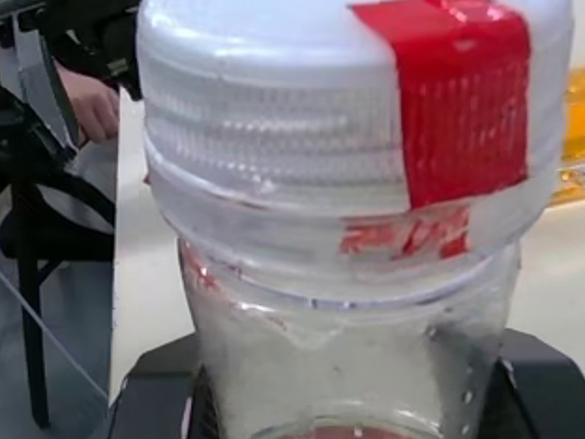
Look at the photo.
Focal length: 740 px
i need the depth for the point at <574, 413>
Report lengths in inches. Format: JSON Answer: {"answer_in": 2.7}
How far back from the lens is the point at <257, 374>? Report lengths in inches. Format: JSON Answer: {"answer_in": 2.7}
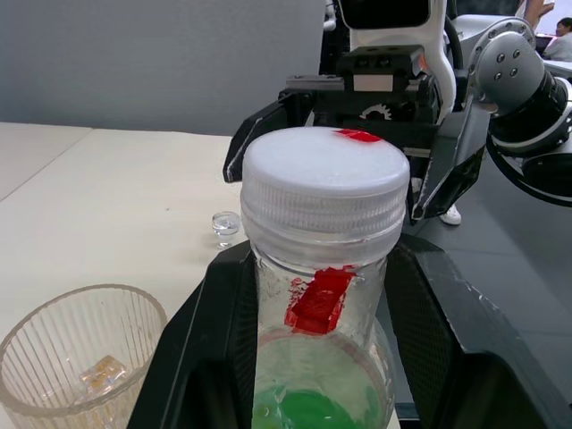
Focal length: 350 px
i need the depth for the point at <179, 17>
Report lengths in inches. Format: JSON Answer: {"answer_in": 22.8}
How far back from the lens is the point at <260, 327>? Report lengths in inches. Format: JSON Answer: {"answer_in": 3.4}
